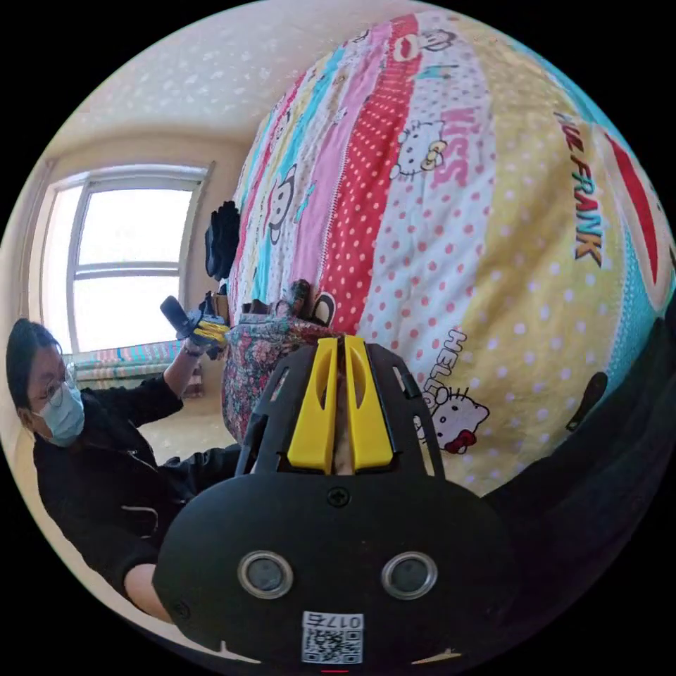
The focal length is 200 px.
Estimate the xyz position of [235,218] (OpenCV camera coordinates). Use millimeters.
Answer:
(-526, -634, 794)

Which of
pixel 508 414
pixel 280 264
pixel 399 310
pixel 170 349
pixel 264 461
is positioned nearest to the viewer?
pixel 264 461

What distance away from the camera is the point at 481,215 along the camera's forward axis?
3.95 inches

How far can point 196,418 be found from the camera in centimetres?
128.8

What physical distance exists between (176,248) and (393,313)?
79.39 inches

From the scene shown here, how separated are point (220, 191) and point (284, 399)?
1910 mm

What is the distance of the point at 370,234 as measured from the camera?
0.189 metres

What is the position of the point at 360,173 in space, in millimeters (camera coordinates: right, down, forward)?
(26, -215, 192)

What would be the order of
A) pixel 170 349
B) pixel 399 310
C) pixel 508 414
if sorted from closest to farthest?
pixel 508 414
pixel 399 310
pixel 170 349

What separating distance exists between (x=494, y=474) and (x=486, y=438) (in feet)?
0.110

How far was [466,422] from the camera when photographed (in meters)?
0.123

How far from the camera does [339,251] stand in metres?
0.234

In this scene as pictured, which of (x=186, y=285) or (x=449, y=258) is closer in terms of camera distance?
(x=449, y=258)

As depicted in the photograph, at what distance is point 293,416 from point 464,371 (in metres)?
0.120

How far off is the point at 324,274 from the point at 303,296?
0.158 feet

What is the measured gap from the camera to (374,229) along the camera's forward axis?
184 millimetres

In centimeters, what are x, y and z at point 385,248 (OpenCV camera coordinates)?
(4.5, -9.3, 17.7)

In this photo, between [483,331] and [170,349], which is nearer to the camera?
[483,331]

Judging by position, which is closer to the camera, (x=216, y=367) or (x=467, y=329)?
(x=467, y=329)

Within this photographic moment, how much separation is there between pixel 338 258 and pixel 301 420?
21.5 cm

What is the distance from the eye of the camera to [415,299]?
0.160 metres

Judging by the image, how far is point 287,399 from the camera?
0.078 metres

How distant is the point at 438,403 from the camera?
0.458ft
